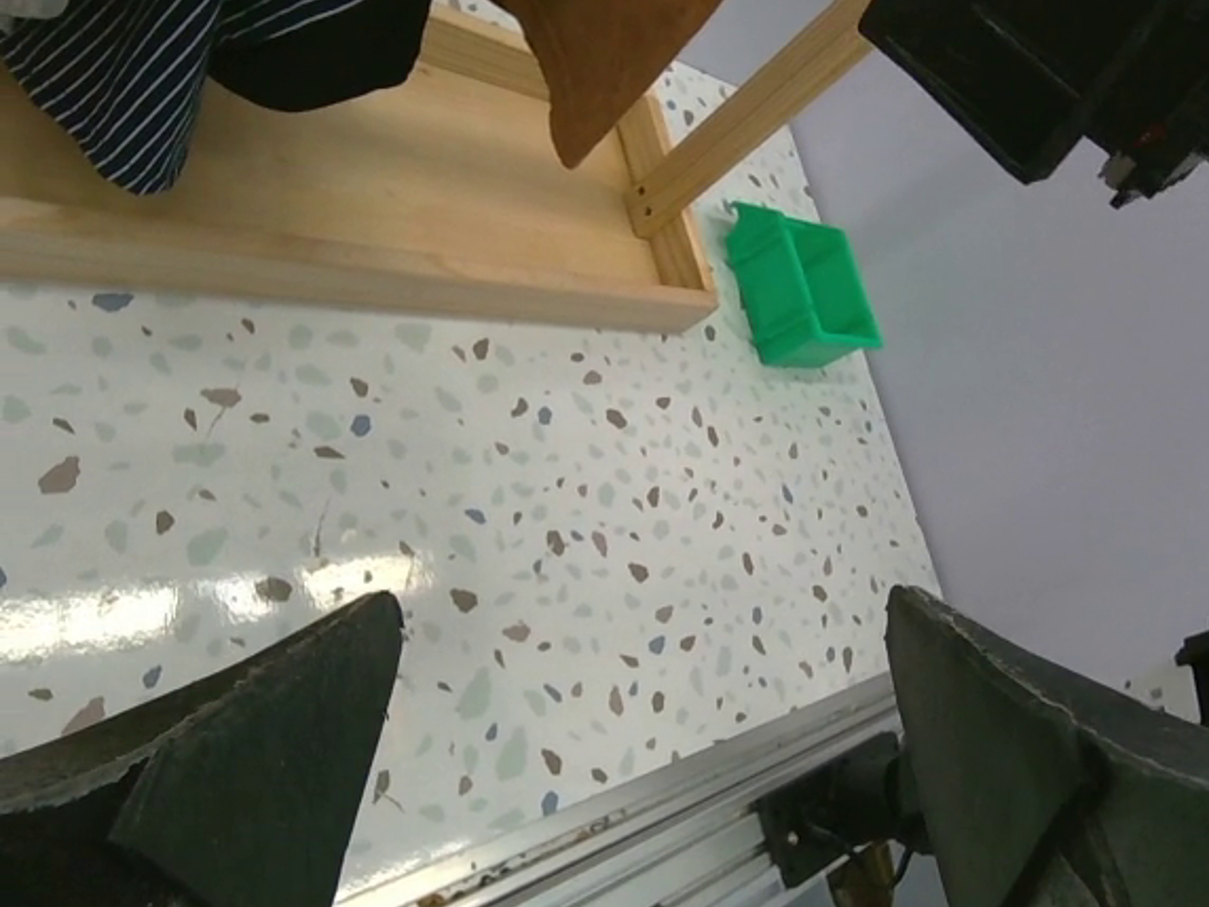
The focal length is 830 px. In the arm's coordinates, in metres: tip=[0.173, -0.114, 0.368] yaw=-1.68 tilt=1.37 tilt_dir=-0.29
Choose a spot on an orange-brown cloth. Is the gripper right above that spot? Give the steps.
Orange-brown cloth: at (607, 13)
Where the gripper would land: (158, 758)
Gap right in the image ≈ 0.051 m
Gap up in the image ≈ 0.313 m
Image right, in the arm's axes = (cos(yaw), sin(yaw)) = (cos(-1.68), sin(-1.68)) = (-0.109, -0.994)
Image up, in the arm's axes = (-sin(yaw), cos(yaw)) = (0.994, -0.109)
Move = gap right · image right + gap up · image up = 0.051 · (-0.109, -0.994) + 0.313 · (0.994, -0.109) = (0.306, -0.085) m
Target = tip + move = (0.173, -0.114) + (0.306, -0.085) = (0.479, -0.199) m
Length of the move = √(0.306² + (-0.085)²) = 0.318 m
Lined up (within 0.02 m)? 0.318 ≥ 0.02, so no
